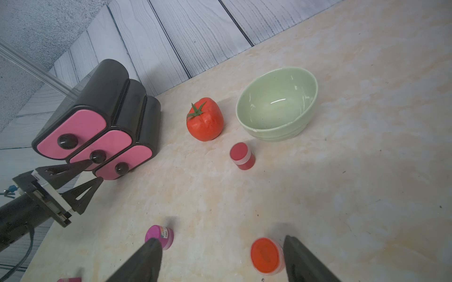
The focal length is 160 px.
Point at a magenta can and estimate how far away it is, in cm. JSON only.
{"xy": [159, 232], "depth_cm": 24.9}
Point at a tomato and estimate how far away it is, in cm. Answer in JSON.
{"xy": [204, 116], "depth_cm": 28.9}
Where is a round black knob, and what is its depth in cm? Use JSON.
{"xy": [68, 142], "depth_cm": 30.2}
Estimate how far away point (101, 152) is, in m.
0.345
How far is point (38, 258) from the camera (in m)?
0.458
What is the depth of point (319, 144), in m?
0.225
